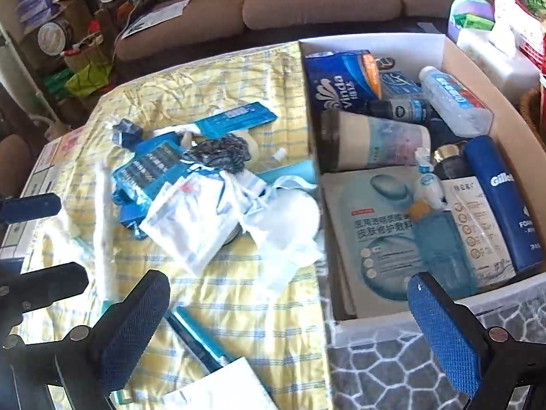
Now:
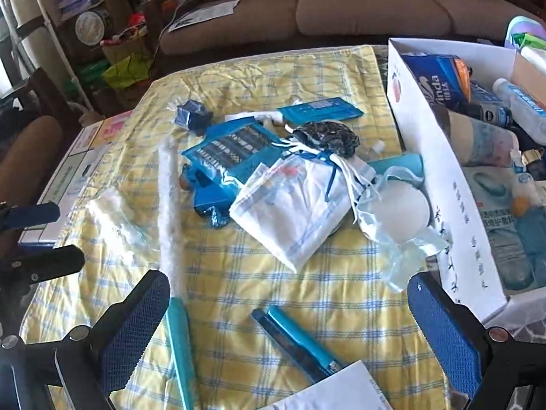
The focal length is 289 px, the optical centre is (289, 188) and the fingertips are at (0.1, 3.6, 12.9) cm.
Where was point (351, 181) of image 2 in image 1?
[239, 195]
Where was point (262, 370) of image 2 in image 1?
[171, 361]
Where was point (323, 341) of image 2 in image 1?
[217, 339]
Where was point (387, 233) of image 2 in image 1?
[272, 242]
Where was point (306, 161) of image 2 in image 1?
[202, 178]
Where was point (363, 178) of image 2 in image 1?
[250, 192]
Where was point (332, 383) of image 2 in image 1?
[222, 375]
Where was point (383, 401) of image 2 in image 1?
[265, 395]
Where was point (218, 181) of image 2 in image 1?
[136, 199]
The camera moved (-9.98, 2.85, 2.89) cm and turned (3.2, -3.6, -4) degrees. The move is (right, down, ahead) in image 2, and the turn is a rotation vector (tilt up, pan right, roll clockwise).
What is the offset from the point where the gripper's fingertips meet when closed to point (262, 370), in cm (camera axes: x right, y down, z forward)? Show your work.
In image 1: (171, 361)
Lens distortion: too large to triangulate
Depth by eye ≈ 21.9 cm
Right of the camera ≈ -2.4 cm
Down from the camera ≈ 16.1 cm
Offset = (right, down, depth) − fingertips = (-2.4, 16.1, 21.9) − (0.1, 3.6, 12.9) = (-2.5, 12.5, 9.0) cm
Is that point where the fingertips would close? no
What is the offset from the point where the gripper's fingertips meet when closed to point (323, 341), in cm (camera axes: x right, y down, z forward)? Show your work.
In image 1: (217, 339)
Lens distortion: too large to triangulate
Depth by eye ≈ 23.3 cm
Right of the camera ≈ 3.0 cm
Down from the camera ≈ 13.8 cm
Offset = (right, down, depth) − fingertips = (3.0, 13.8, 23.3) − (0.1, 3.6, 12.9) = (2.9, 10.2, 10.4) cm
Is that point where the fingertips would close? no
